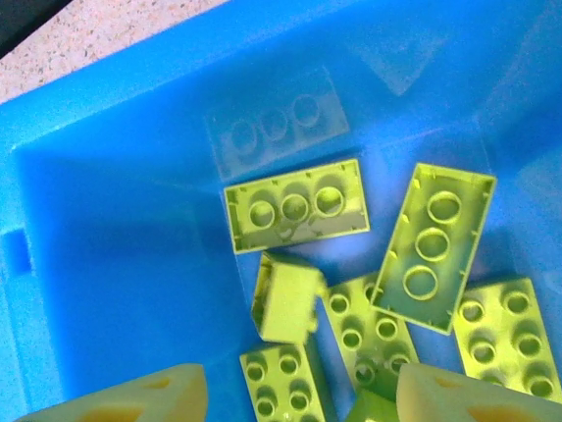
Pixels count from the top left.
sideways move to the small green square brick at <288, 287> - 4 millimeters to the left
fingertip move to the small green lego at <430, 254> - 51 millimeters to the right; 0 millimeters up; 65 millimeters forward
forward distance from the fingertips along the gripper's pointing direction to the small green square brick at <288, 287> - 63 millimeters
